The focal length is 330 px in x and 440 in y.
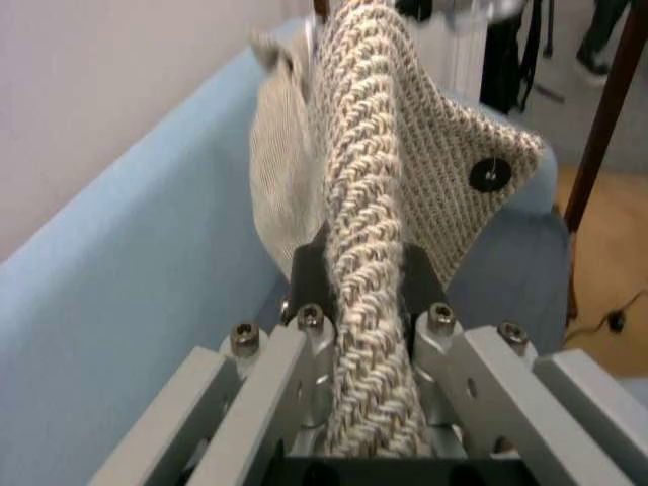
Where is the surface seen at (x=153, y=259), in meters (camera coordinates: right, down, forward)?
(-0.310, 0.020, 0.608)

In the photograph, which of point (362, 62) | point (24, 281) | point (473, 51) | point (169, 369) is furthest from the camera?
point (473, 51)

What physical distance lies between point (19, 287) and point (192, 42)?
0.516 metres

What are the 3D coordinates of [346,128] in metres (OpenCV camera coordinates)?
(0.010, -0.032, 0.120)

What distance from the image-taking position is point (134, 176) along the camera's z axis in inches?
23.38

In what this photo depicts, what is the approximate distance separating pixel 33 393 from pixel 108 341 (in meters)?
0.106

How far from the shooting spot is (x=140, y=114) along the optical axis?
2.263 ft

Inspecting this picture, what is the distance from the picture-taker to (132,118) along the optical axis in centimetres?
67.8

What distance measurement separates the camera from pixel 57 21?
547 millimetres

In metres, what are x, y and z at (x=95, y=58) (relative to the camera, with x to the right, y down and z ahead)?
(-0.417, -0.261, 0.603)

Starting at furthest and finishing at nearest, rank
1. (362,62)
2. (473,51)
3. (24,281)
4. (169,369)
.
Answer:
(473,51), (169,369), (24,281), (362,62)

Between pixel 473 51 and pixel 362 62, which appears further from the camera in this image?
pixel 473 51

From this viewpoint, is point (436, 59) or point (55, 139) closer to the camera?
point (55, 139)

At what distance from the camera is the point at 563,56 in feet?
7.020

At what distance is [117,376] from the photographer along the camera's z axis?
580 millimetres

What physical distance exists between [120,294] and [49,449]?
0.198m

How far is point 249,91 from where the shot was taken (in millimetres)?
754

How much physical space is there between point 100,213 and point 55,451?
0.950ft

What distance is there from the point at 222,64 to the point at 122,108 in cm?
28.0

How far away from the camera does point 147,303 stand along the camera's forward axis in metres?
0.607

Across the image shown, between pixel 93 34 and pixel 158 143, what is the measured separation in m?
0.175

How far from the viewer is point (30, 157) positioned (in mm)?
550
